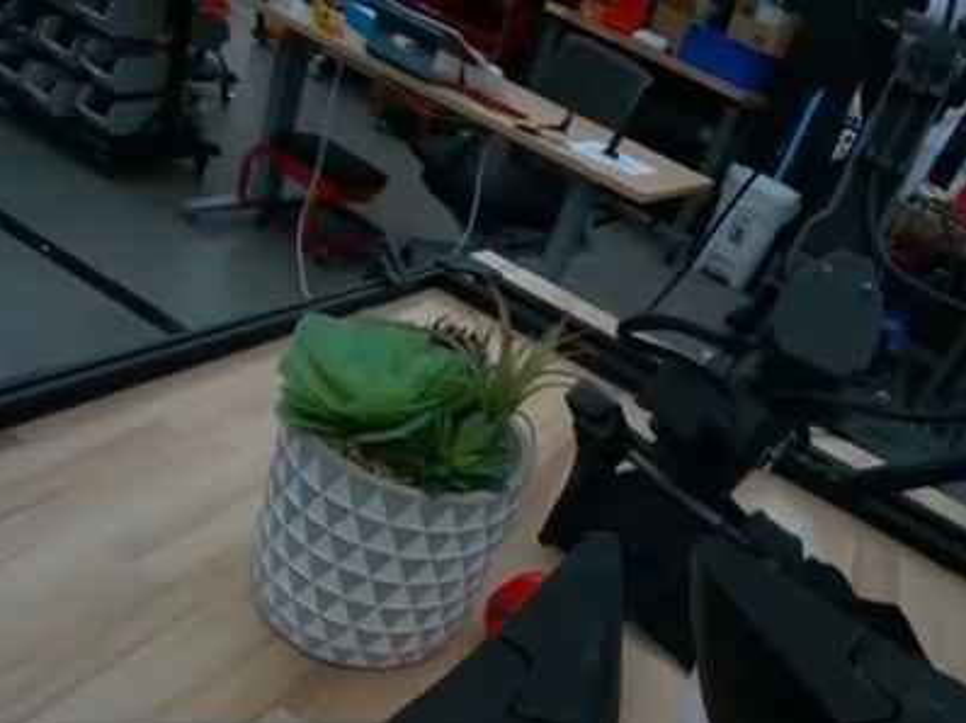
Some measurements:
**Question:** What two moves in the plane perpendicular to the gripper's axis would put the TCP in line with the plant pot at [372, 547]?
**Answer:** left by 11.5cm; down by 12.2cm

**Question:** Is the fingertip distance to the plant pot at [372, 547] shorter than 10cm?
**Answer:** no

